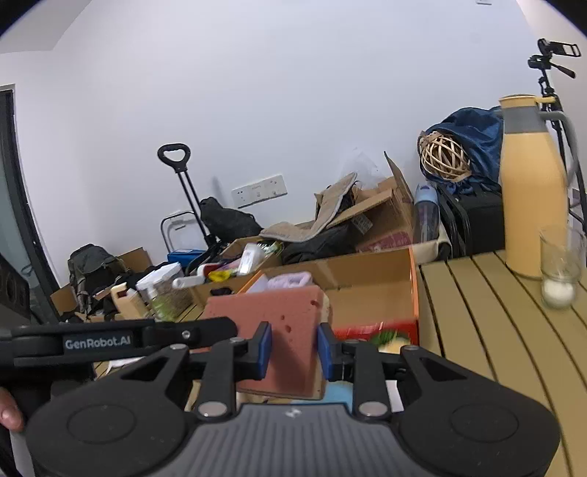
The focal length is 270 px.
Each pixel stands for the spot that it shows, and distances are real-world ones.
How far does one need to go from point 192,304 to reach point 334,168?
731 millimetres

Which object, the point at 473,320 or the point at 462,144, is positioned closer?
the point at 473,320

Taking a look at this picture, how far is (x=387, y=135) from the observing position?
3.004 feet

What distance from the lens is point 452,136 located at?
0.720m

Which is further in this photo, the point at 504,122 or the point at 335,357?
the point at 504,122

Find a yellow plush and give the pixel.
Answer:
(396,342)

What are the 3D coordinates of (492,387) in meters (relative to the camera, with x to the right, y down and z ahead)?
(0.054, 0.033, 0.054)

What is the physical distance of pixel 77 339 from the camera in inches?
5.80

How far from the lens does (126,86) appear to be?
106.5 cm

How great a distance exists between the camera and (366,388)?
6.6 centimetres

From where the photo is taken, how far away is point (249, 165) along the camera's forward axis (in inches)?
44.00

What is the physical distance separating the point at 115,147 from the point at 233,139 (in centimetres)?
81.0

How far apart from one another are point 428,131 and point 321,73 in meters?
0.469

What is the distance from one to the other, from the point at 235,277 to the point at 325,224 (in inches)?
10.28

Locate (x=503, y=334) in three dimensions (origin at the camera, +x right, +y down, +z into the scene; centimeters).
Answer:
(27.8, 9.3, 27.6)

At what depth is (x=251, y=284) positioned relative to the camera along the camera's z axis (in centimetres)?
55.2

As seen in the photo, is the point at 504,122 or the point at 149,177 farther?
the point at 149,177

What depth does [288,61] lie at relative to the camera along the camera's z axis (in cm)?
88.3
